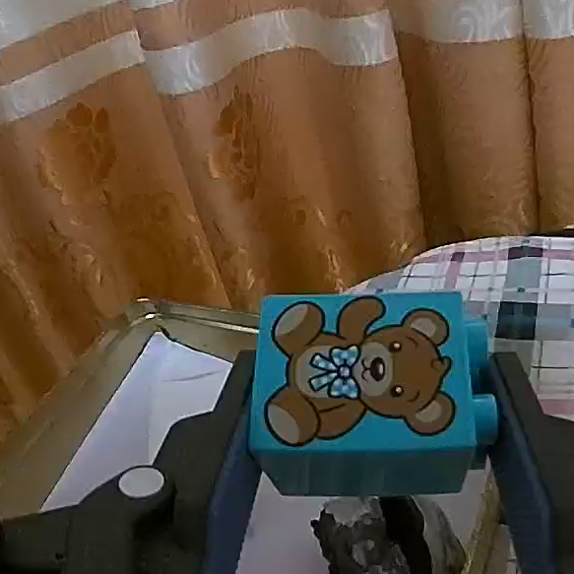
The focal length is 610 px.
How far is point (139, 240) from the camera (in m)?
0.580
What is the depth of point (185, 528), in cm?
7.1
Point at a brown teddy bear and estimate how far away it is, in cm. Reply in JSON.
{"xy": [347, 374], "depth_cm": 10.1}
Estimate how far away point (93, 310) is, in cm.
57.5
